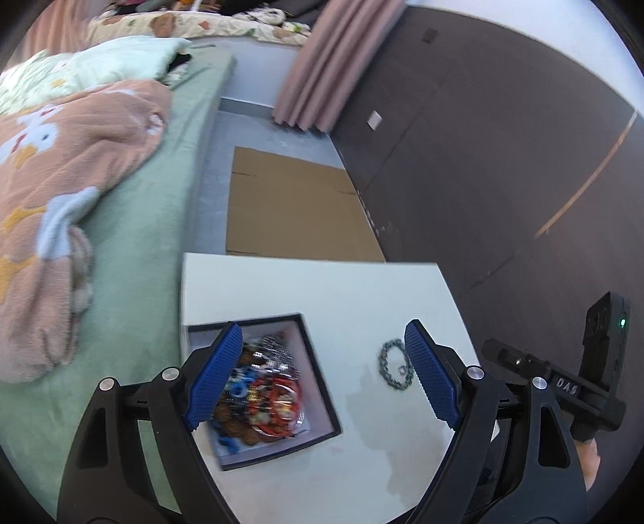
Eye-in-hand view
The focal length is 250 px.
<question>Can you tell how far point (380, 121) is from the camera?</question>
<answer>118.5 centimeters</answer>
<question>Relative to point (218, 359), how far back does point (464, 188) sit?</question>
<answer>67.8 centimeters</answer>
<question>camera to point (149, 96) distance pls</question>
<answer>32.0 centimeters</answer>
